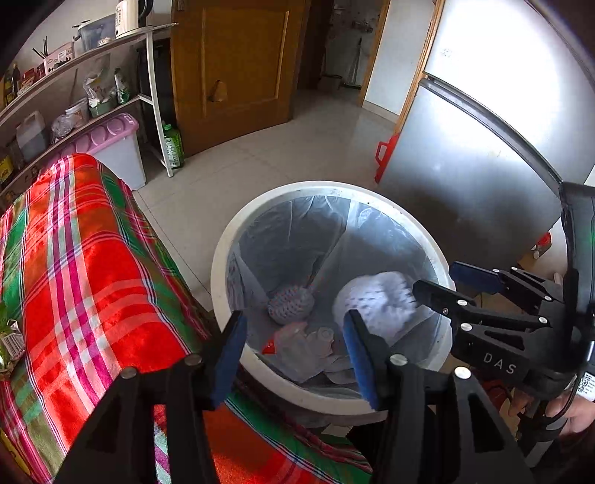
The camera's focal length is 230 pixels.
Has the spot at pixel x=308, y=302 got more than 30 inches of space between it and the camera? No.
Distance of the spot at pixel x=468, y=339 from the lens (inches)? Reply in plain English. It's roughly 3.3 inches from the lens.
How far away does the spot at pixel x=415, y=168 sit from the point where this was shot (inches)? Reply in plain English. The depth is 20.1 inches.
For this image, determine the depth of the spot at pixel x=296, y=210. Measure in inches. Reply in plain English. About 10.4 inches.
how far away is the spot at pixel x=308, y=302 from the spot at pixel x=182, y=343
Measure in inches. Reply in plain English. Looks like 9.8 inches.
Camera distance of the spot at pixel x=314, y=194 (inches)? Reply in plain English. 10.2 inches.
